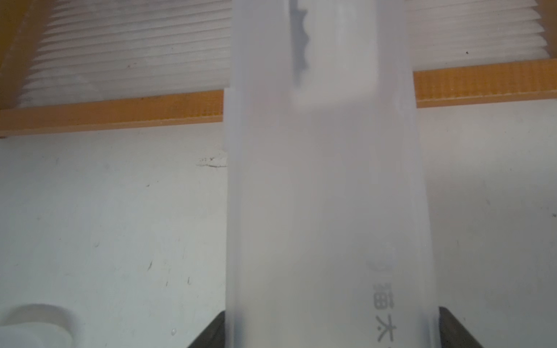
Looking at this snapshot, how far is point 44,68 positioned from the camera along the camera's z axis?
268 millimetres

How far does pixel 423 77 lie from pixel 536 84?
0.193 feet

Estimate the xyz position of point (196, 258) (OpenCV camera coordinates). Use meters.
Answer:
(-0.055, 0.055, 0.177)

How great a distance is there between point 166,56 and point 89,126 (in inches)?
3.13

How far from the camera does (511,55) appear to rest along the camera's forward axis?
0.138m

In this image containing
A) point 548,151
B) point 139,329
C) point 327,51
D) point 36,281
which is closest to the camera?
point 327,51

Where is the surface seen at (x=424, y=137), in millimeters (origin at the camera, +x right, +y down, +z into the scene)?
(98, -23, 151)

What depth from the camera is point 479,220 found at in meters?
0.130

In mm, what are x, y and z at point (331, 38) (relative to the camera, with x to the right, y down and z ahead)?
(24, -57, 108)

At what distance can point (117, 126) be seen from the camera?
206 mm

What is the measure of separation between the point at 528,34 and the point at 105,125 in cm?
30.5

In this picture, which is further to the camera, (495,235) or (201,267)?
(201,267)

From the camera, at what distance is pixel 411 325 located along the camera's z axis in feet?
0.240

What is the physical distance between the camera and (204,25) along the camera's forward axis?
219 millimetres

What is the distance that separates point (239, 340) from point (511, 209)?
0.520 feet

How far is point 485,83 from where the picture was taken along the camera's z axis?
125mm

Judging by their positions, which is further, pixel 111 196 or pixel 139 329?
pixel 111 196

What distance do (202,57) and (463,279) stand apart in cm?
23.6

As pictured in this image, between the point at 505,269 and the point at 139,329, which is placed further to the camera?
the point at 139,329

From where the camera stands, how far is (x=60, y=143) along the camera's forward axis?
0.247 metres

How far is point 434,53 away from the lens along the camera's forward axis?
0.154 m

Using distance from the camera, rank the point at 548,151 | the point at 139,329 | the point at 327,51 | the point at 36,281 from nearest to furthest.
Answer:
the point at 327,51 < the point at 548,151 < the point at 139,329 < the point at 36,281

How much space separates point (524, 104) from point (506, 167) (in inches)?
1.71
